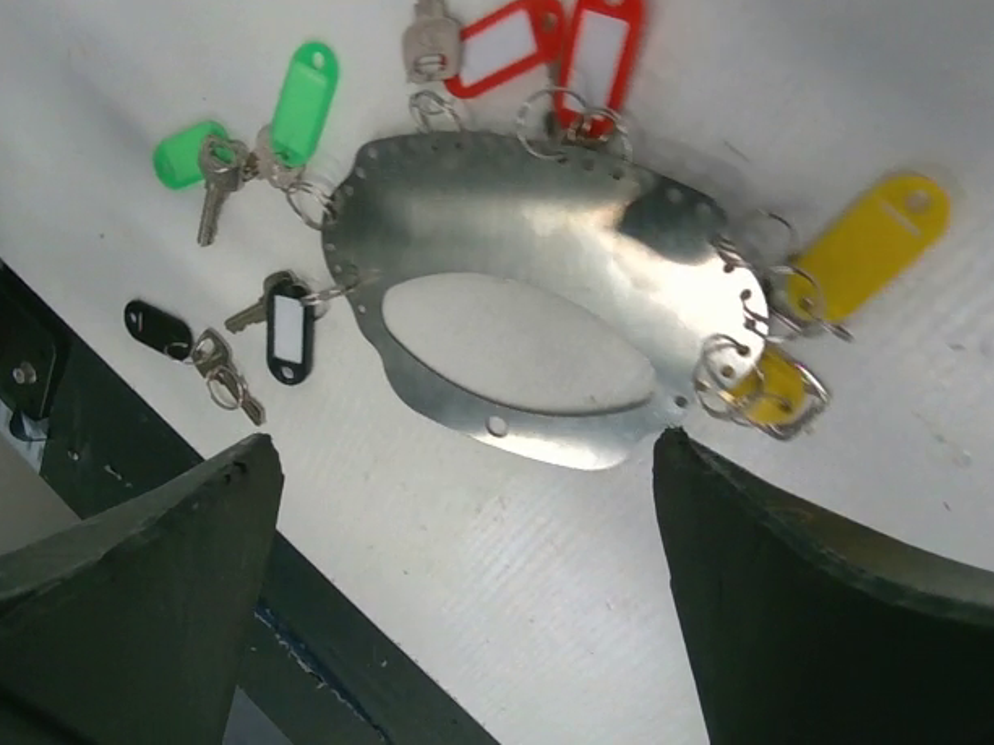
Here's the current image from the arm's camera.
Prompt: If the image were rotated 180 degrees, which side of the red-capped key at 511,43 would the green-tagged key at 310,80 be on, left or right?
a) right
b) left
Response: a)

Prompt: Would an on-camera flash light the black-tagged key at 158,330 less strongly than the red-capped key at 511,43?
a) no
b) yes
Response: b)

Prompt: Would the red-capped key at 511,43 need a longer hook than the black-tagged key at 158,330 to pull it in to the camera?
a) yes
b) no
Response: b)

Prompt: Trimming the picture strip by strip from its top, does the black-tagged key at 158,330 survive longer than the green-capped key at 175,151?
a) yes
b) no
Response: a)

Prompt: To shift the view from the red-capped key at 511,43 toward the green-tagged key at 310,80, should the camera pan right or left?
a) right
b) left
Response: b)

